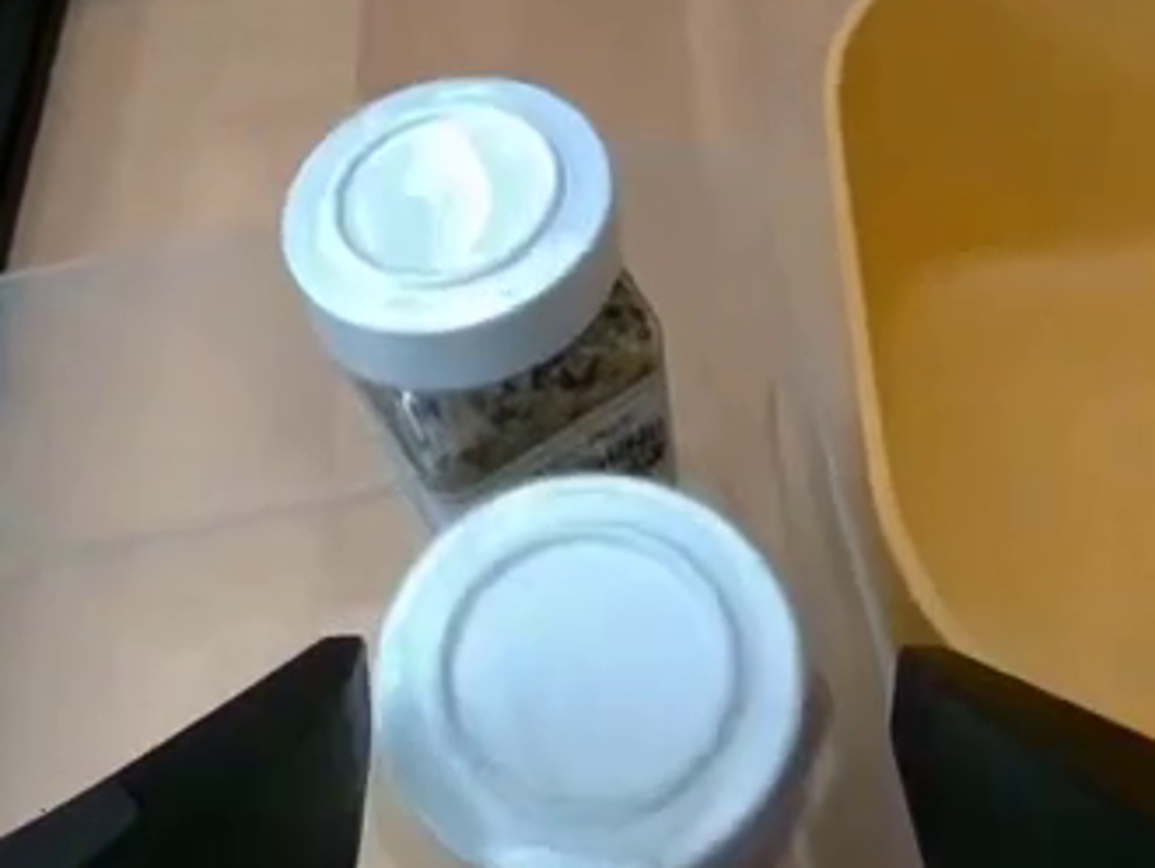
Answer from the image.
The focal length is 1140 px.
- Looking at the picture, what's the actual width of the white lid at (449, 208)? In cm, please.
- 4.5cm.
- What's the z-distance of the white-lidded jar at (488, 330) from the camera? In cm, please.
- 14.9cm.
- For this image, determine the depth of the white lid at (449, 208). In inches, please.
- 6.1in.
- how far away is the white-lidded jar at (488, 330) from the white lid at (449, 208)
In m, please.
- 0.019m.
